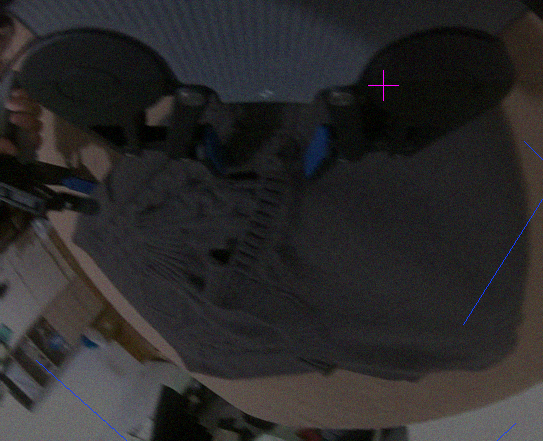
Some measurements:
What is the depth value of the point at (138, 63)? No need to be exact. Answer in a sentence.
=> The picture puts the point at (138, 63) at a depth of 5cm.
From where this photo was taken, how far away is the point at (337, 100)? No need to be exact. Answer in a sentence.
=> Looking through the camera, the point at (337, 100) is about 6cm away.
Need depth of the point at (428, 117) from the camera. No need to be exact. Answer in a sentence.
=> From the viewpoint of this photo, the point at (428, 117) is 6cm away.
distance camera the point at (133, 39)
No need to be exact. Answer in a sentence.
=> The camera is separated from the point at (133, 39) by 4cm.
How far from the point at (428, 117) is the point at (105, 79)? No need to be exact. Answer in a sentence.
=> The segment joining the point at (105, 79) and the point at (428, 117) has a length of 9cm.
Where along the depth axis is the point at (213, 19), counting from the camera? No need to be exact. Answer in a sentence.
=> The depth of the point at (213, 19) is 4cm.
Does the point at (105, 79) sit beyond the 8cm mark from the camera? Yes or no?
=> no
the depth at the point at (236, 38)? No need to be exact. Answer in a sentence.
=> The point at (236, 38) lies at roughly 5cm from the camera.
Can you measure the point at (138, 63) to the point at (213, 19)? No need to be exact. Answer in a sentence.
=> In the real scene, the point at (138, 63) and the point at (213, 19) are separated by 2cm, point to point.
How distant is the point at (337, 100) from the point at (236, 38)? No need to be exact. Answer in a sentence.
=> Taking depth into account, the point at (236, 38) and the point at (337, 100) are 3cm apart.
